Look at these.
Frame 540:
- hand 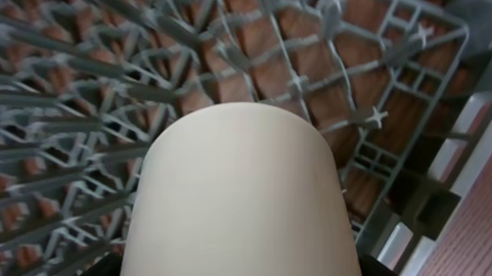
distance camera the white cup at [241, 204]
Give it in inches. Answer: 2.8
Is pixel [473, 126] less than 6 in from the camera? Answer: No.
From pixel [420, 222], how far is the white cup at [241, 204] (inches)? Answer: 6.8
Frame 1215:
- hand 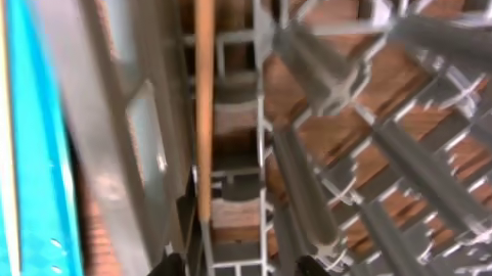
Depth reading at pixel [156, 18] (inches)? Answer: 4.5
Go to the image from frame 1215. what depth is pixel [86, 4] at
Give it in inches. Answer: 2.5
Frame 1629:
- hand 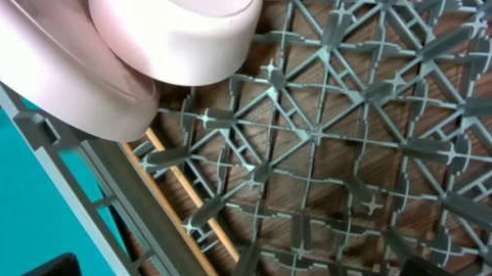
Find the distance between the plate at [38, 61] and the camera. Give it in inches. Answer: 5.3
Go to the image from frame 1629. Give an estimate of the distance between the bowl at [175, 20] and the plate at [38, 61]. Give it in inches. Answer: 3.2
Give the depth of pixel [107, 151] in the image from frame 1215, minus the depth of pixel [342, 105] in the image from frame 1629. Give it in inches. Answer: -8.1
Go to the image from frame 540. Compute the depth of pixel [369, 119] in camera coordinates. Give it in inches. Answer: 10.8
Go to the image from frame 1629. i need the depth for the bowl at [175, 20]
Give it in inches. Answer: 7.5
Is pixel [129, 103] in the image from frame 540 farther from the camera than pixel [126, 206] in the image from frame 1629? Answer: Yes.
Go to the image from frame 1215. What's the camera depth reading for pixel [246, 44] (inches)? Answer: 6.2
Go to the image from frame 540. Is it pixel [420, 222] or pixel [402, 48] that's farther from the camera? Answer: pixel [402, 48]
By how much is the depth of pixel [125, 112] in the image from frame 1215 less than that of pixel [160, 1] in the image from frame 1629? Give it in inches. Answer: 4.2
